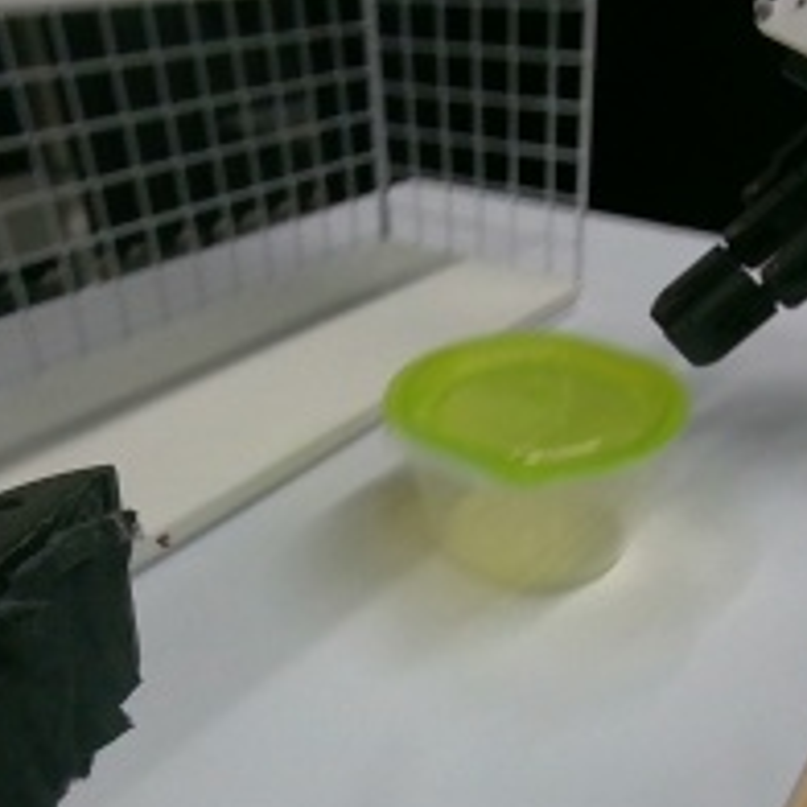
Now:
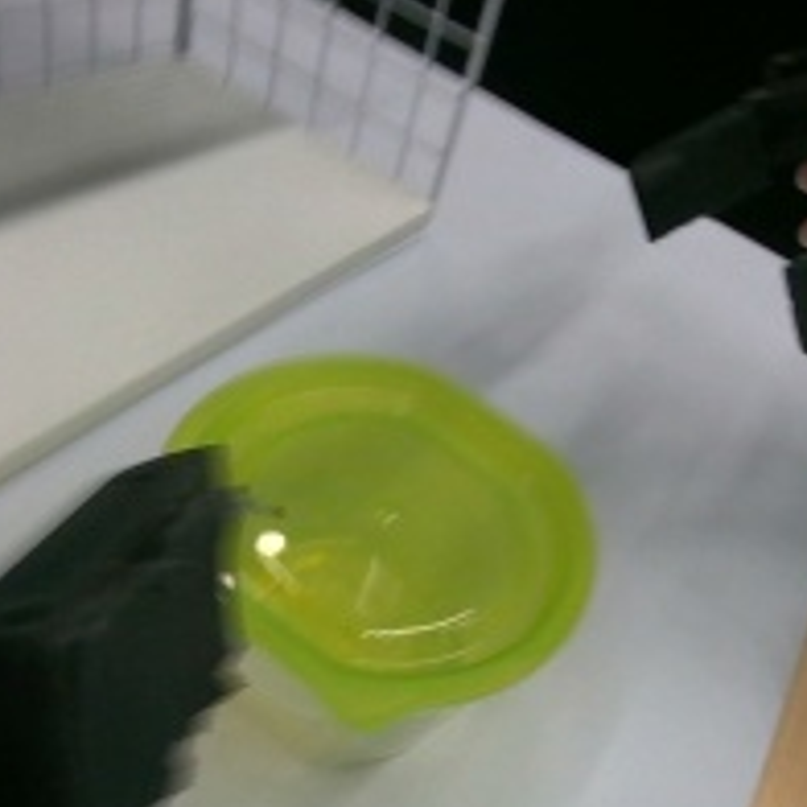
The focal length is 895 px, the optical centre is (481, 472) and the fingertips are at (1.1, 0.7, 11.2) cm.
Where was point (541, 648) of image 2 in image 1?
[648, 439]
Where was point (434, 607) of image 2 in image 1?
[574, 441]
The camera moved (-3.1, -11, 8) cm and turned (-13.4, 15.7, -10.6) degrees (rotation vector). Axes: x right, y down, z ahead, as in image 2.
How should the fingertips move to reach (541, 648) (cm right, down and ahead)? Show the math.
Match in image 1: (648, 439)
Lens distortion: small
With the camera's turn undone = (648, 439) rotated by (13.4, -15.7, 10.6) degrees = (425, 235)
Disparity in y = 235 - 648 = -413 px
Pixels from centre = 235 - 472 = -237 px
Depth = (focal length × move down - pixels from centre × move ahead) / disparity = (895 × (-11) - (-237) × 8) / (-413) = (-9845 - (-1896)) / (-413) = -7949 / (-413) = 19.2 cm
Right of the camera = (x - centre x) × depth / focal length = (541 - 481) × 19.2 / 895 = 1.3 cm
Down from the camera = (y - centre y) × depth / focal length = (648 - 472) × 19.2 / 895 = 3.8 cm
Offset = (right, down, depth) - fingertips = (1.3, 3.8, 19.2) - (1.1, 0.7, 11.2) = (0.2, 3.1, 8.0) cm
Would the fingertips close on that exact spot? no
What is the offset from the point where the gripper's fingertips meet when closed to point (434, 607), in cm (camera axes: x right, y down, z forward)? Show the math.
Match in image 1: (574, 441)
Lens distortion: small
With the camera's turn undone = (574, 441) rotated by (13.4, -15.7, 10.6) degrees = (351, 220)
Disparity in y = 220 - 607 = -387 px
Pixels from centre = 220 - 472 = -252 px
Depth = (focal length × move down - pixels from centre × move ahead) / disparity = (895 × (-11) - (-252) × 8) / (-387) = (-9845 - (-2016)) / (-387) = -7829 / (-387) = 20.2 cm
Right of the camera = (x - centre x) × depth / focal length = (434 - 481) × 20.2 / 895 = -1.1 cm
Down from the camera = (y - centre y) × depth / focal length = (607 - 472) × 20.2 / 895 = 3.0 cm
Offset = (right, down, depth) - fingertips = (-1.1, 3.0, 20.2) - (1.1, 0.7, 11.2) = (-2.2, 2.3, 9.0) cm
Would the fingertips close on that exact spot? no
